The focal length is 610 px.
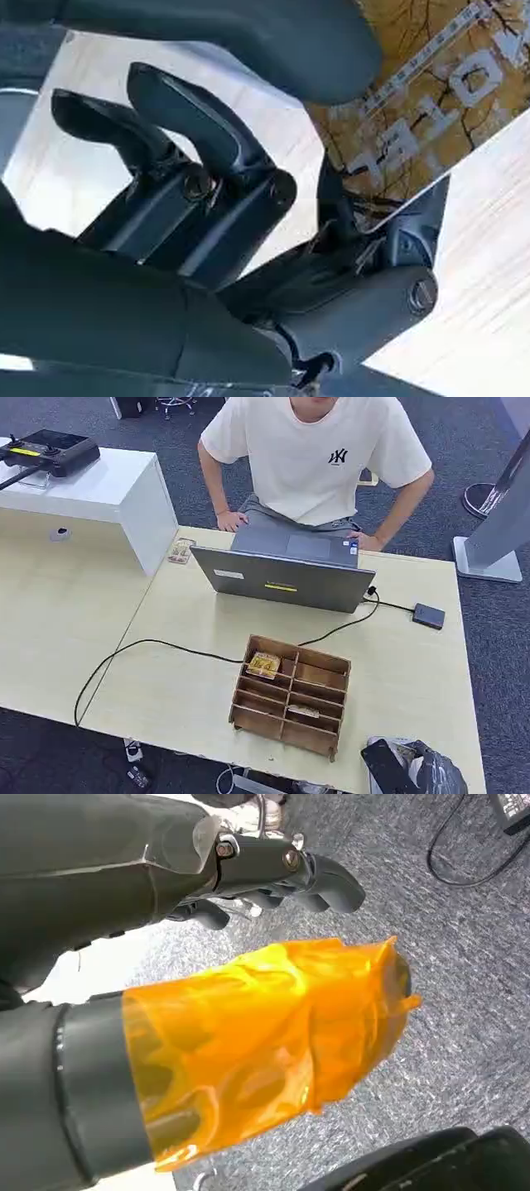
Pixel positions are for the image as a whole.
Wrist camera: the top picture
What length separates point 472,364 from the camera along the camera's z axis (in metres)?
0.277

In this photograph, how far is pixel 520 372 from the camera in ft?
0.919

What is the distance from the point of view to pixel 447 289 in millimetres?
241

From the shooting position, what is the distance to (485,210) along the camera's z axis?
0.210 m

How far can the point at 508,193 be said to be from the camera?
20.3 centimetres

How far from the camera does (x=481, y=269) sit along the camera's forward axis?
9.09 inches

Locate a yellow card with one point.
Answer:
(457, 55)
